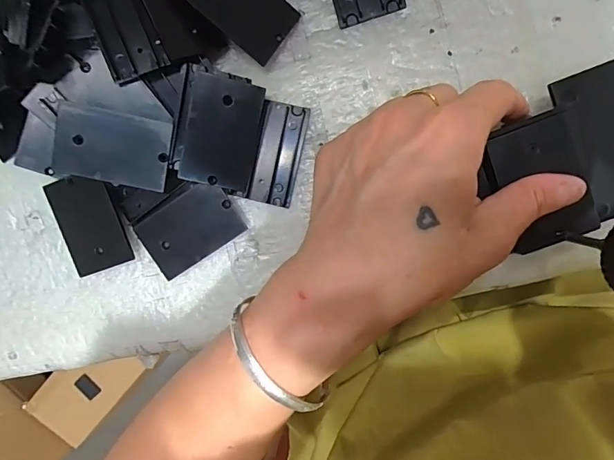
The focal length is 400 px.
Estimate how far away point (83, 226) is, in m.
0.222
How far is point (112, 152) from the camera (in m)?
0.202
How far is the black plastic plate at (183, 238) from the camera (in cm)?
22.4
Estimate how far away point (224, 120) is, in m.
0.209
